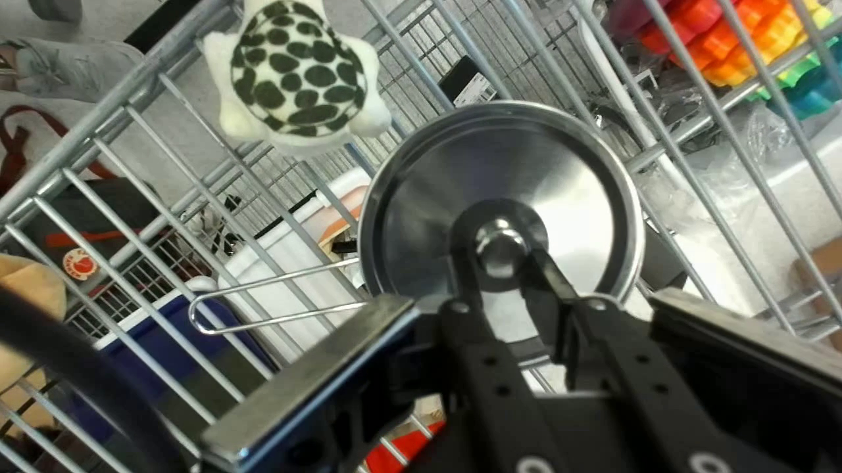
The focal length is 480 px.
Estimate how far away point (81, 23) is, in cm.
78.4
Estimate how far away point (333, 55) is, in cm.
16.2
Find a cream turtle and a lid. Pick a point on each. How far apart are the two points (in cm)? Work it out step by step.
Cream turtle: pixel (299, 76), depth ≈ 15.7 cm
Lid: pixel (504, 173), depth ≈ 17.2 cm
Offset in the image plane ≈ 7.5 cm
Depth offset = 17.2 − 15.7 = 1.5 cm
Total distance = √(offset in the image plane² + depth offset²) = √(7.5² + 1.5²) = 7.6 cm
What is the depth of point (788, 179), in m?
0.599
